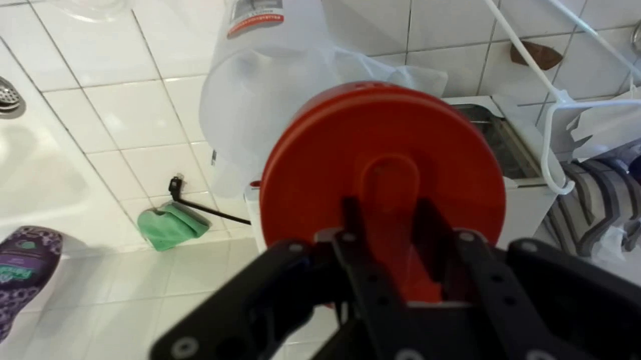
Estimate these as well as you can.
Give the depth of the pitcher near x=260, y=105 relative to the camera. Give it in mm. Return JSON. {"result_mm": 288}
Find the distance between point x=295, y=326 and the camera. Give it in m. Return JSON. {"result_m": 0.118}
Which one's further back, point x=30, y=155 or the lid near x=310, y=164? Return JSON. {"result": "point x=30, y=155"}
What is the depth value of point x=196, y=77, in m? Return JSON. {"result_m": 0.502}
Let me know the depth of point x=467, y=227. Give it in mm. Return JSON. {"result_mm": 178}
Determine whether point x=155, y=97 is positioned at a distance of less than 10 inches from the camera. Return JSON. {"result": false}
